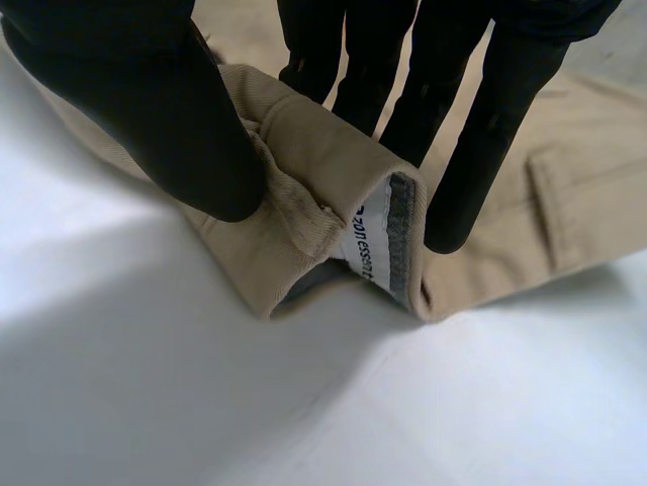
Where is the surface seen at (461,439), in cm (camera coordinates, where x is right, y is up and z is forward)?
(6.1, -8.6, 17.1)

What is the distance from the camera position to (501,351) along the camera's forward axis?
206 millimetres

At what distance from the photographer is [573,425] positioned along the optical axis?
194 mm

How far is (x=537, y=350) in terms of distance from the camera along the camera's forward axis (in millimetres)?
215

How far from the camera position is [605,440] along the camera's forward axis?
19.6cm

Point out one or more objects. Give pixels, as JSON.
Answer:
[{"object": "white label", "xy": [375, 237]}]

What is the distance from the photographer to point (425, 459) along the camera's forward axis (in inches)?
6.40

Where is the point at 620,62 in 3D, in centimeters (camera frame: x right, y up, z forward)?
(36.3, 21.4, 47.7)

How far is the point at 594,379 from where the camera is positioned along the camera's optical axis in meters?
0.221

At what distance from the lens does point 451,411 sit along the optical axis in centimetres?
17.8

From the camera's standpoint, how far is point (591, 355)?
0.761 feet
